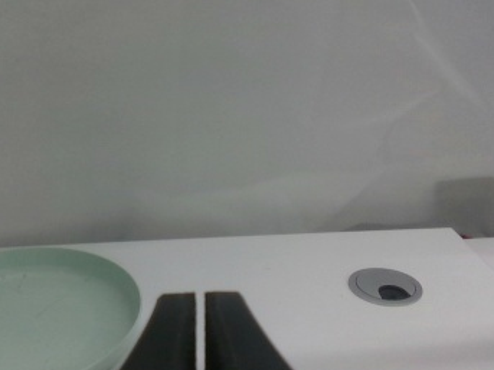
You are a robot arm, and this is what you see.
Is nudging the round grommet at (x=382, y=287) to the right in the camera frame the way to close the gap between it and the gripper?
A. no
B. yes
A.
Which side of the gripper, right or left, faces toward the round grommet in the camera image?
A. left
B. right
B.
